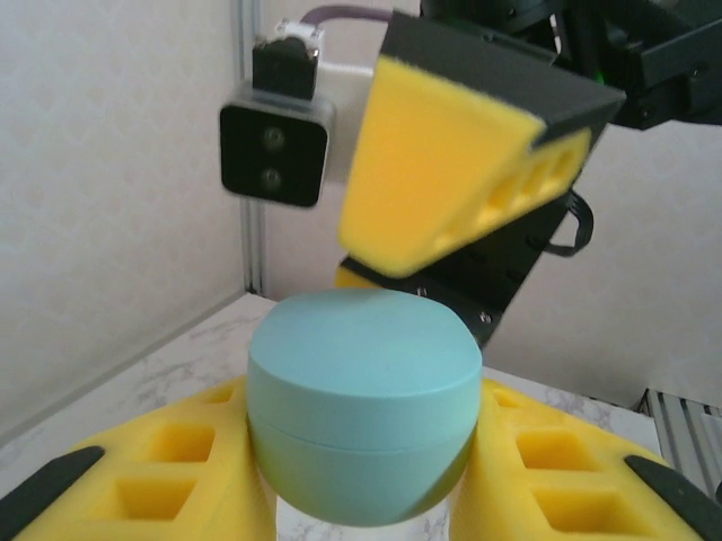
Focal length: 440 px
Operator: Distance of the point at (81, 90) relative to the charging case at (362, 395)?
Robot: The distance is about 615 mm.
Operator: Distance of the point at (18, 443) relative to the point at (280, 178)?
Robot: The distance is about 546 mm.
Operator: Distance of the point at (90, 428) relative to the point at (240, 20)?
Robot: The distance is about 644 mm.
